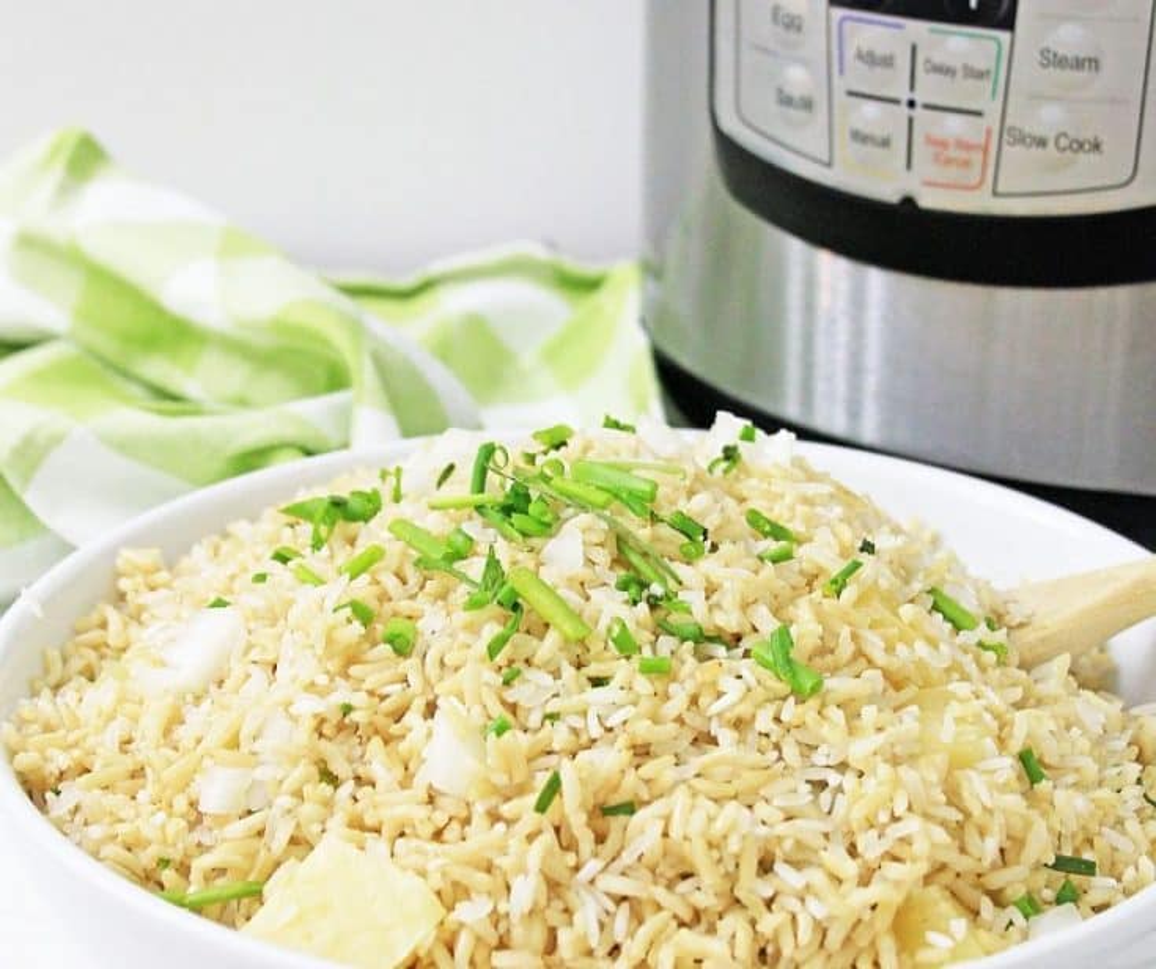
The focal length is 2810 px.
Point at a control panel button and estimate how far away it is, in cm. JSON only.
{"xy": [958, 68], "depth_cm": 62.5}
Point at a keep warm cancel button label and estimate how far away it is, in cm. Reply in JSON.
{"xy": [952, 151], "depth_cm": 63.5}
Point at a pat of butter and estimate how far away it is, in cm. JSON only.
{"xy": [348, 908], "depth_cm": 48.7}
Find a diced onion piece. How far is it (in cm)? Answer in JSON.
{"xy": [453, 752], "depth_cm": 50.5}
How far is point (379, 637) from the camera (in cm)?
53.5
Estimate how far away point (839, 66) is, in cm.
64.6
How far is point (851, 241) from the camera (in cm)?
67.0
